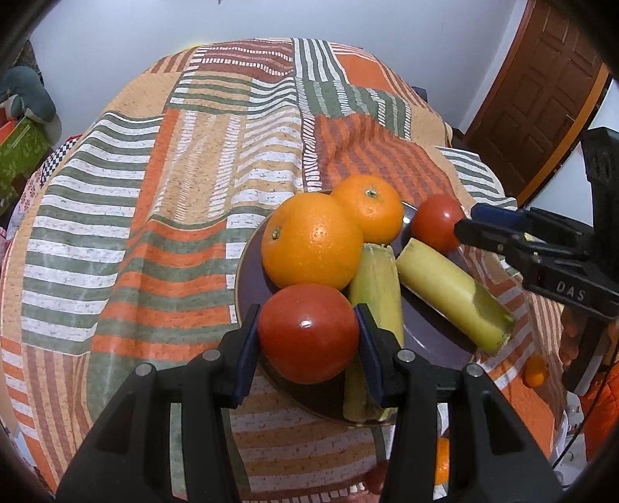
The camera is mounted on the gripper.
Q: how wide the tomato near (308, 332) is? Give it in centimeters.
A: That'd be about 4.4 centimetres.
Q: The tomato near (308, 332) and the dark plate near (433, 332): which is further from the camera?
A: The dark plate.
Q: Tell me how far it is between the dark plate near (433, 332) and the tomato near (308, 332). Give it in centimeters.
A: Around 11.8 centimetres.
